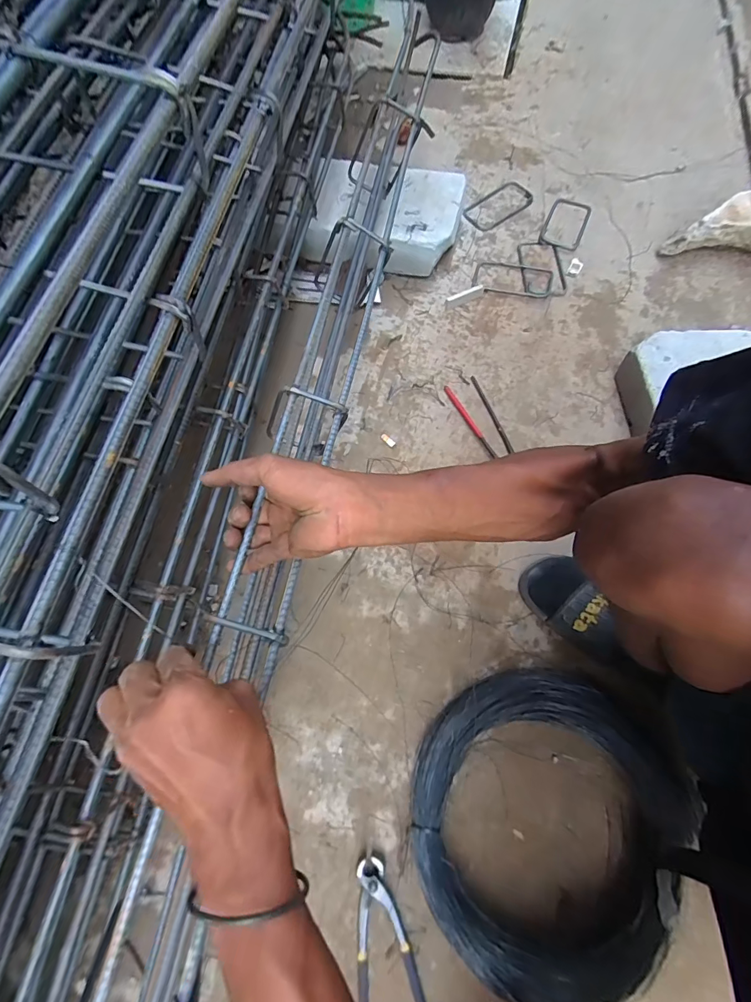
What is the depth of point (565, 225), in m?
0.860
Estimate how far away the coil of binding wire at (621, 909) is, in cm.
49.9
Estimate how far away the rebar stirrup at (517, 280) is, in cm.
81.2
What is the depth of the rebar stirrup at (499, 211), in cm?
89.0
